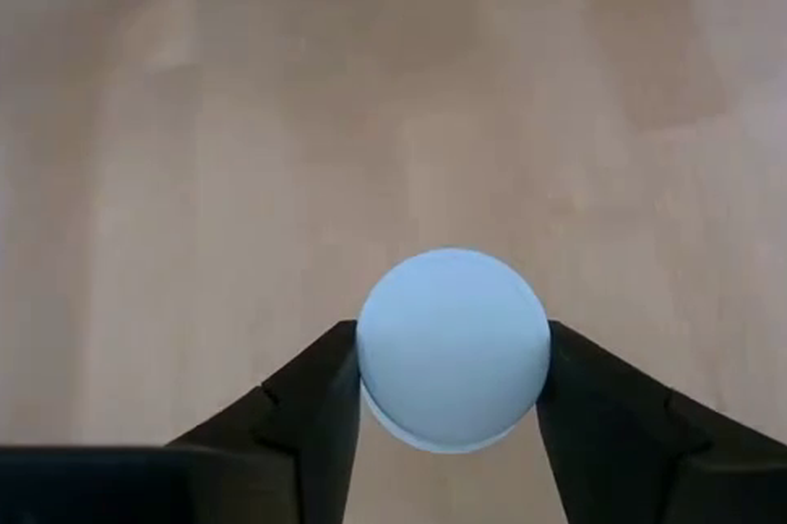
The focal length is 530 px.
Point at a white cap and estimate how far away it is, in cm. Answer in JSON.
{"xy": [451, 325], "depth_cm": 9.3}
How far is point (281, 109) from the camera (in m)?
0.238
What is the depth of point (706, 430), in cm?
6.1
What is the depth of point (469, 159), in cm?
22.1
